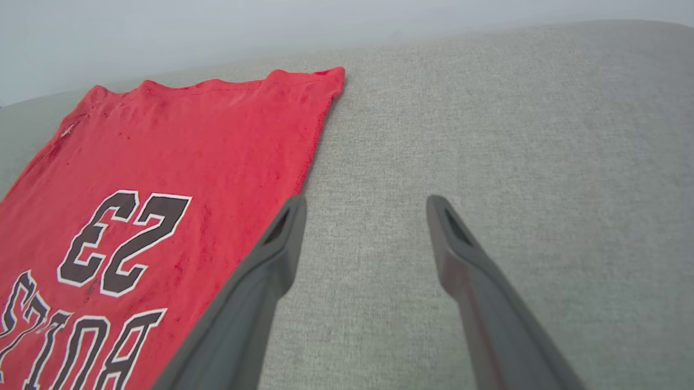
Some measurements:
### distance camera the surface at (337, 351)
17.0 cm

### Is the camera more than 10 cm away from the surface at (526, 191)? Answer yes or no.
yes

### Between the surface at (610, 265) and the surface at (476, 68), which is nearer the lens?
the surface at (610, 265)

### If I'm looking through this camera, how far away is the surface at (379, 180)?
21.7 cm

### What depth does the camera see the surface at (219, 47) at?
53.7 cm

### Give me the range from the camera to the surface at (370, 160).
22.8 cm

